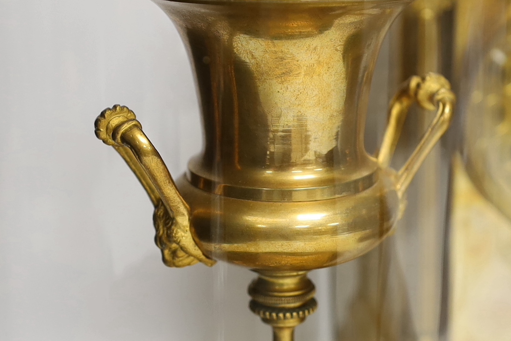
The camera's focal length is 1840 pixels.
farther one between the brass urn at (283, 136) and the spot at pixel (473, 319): The spot at pixel (473, 319).
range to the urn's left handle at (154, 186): 0.625 metres.
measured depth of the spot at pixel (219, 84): 0.617 metres.
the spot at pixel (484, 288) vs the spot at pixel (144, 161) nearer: The spot at pixel (144, 161).
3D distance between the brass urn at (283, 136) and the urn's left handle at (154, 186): 0.047 metres.
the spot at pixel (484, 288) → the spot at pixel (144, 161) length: 0.199 metres.
